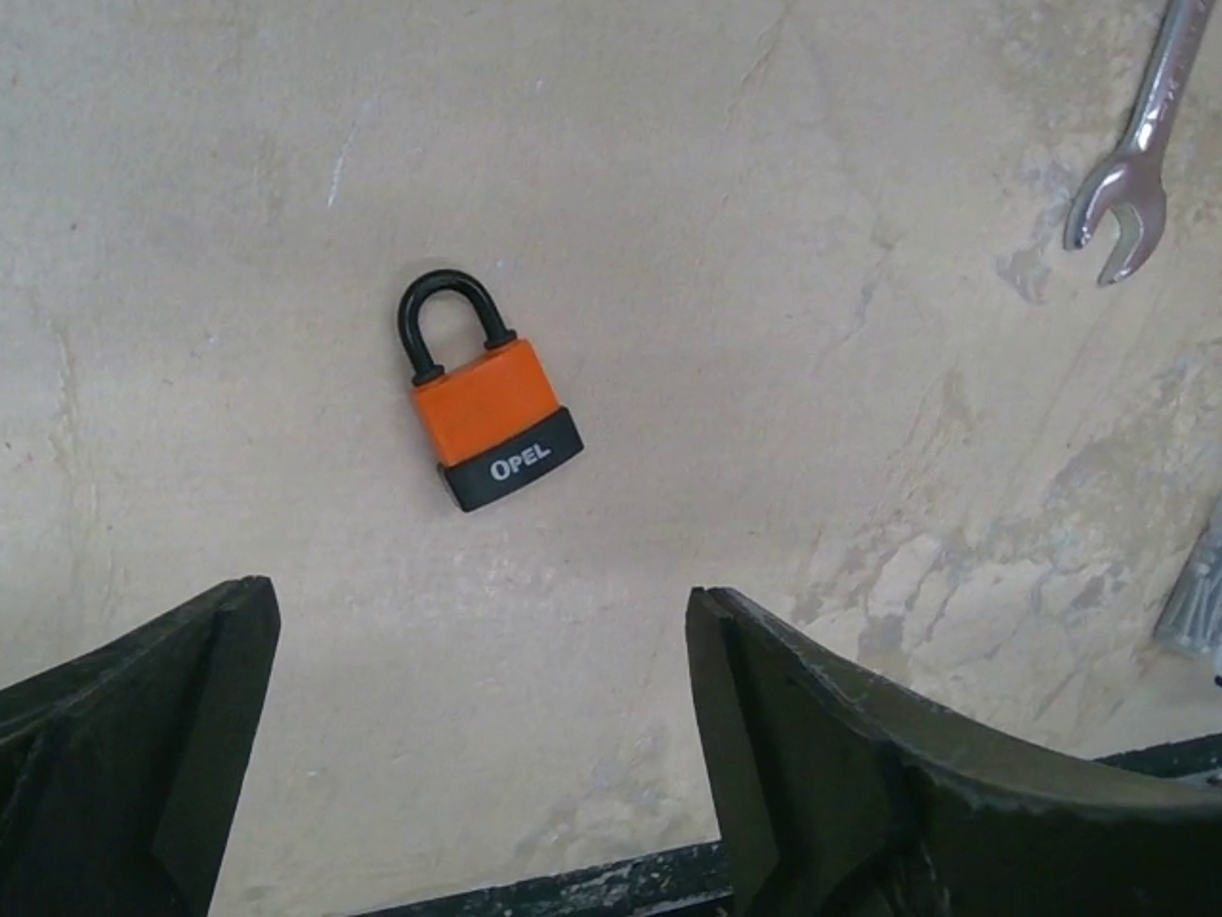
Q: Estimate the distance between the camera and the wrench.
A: 33.9 centimetres
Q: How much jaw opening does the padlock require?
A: 4.1 centimetres
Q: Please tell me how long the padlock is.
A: 7.3 centimetres
